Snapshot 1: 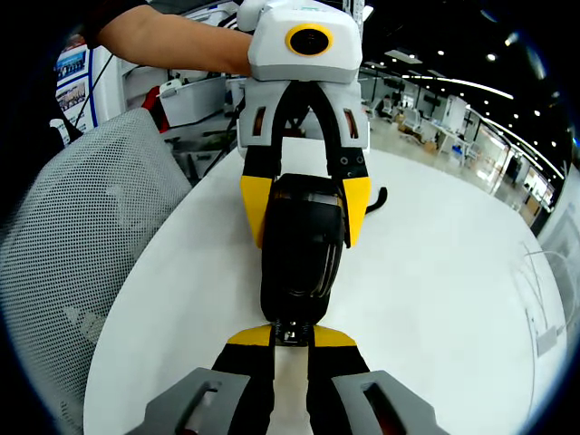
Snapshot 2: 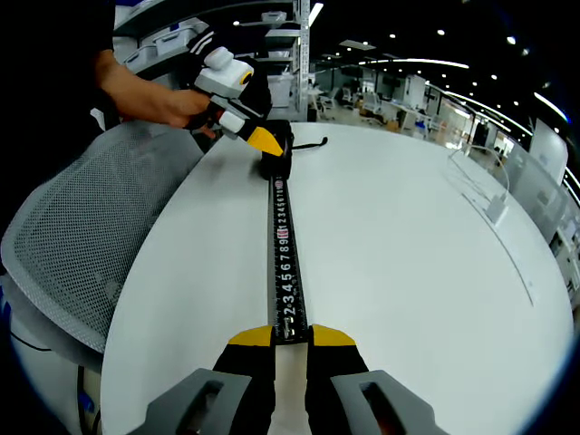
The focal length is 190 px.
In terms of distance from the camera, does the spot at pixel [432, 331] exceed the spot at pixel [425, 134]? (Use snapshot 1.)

No.

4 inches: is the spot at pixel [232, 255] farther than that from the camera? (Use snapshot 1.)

Yes.

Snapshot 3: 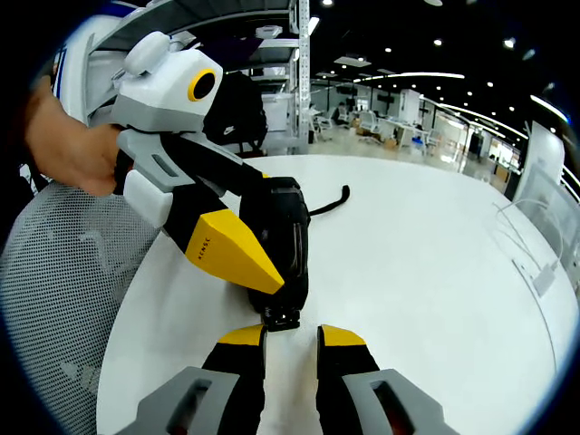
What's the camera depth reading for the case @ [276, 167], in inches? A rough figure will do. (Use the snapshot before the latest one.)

Around 11 inches.

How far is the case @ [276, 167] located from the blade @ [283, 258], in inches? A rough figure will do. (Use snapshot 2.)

It's about 6 inches.

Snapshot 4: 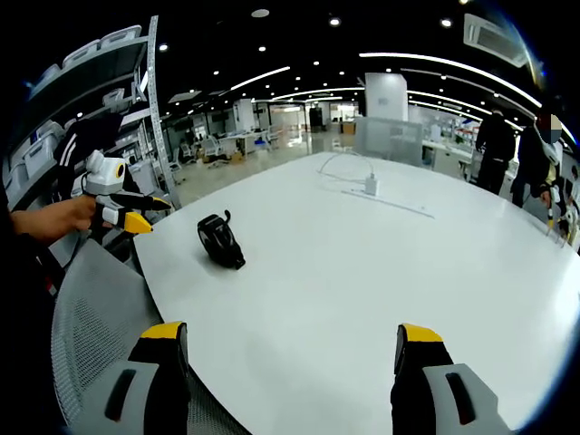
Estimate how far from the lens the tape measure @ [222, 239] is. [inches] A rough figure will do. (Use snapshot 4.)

The depth is 12 inches.

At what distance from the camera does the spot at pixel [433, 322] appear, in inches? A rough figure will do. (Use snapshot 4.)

Estimated at 8 inches.

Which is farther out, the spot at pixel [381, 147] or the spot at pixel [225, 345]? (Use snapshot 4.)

The spot at pixel [381, 147], I'd say.

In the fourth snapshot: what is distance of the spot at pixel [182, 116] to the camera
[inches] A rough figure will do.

It's 174 inches away.

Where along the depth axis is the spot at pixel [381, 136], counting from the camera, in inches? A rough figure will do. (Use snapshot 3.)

It's about 141 inches away.

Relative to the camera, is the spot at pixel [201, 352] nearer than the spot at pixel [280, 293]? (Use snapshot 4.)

Yes.

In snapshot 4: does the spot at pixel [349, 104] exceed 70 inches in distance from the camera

Yes.

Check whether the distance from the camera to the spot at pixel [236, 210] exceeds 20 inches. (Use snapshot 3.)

No.

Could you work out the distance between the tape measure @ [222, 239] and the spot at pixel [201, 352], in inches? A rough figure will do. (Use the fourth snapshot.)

They're about 7 inches apart.

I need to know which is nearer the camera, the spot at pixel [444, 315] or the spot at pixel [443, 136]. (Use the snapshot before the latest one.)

The spot at pixel [444, 315] is closer to the camera.

